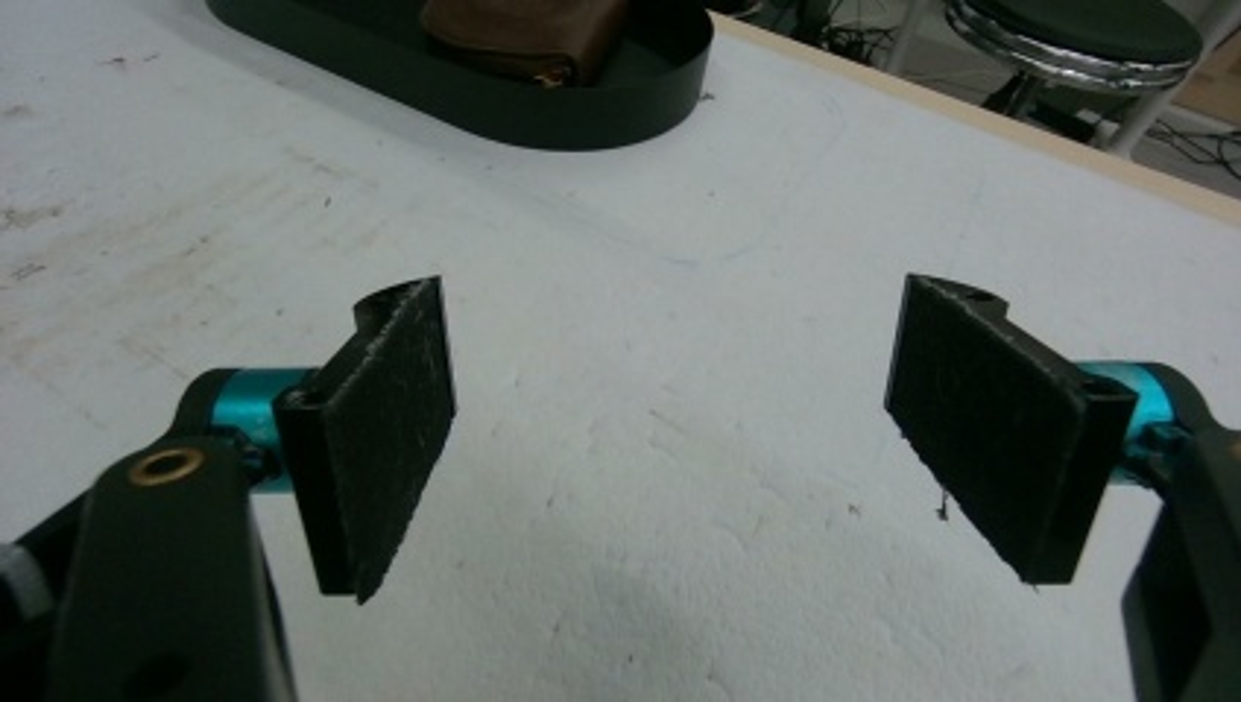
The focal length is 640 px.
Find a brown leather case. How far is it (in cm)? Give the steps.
Location: (537, 39)
Endpoints: (437, 43), (616, 43)
Apparent span = 616 - 437 = 179 px
Actual span: about 9.2 cm
Depth = focal length * actual span / apparent span = 640 * 9.2 / 179 = 32.9 cm
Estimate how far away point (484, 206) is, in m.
0.252
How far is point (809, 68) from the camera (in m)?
0.364
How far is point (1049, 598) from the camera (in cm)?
16.8
